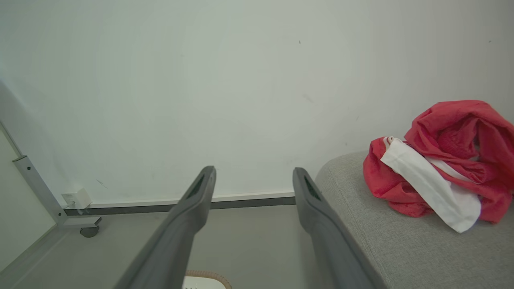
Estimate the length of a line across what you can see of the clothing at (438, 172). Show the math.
Physical size: about 14.6 cm
Endpoints: (438, 102), (438, 216)
Size in the image = 216 - 102 = 114 px
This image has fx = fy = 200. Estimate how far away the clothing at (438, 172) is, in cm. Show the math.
Depth = focal length * physical size / size in the image = 200 * 14.6 / 114 = 25.6 cm
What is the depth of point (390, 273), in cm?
22.4
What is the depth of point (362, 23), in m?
0.52
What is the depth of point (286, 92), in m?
0.62
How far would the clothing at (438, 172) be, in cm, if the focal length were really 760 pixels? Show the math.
Depth = focal length * physical size / size in the image = 760 * 14.6 / 114 = 97.3 cm
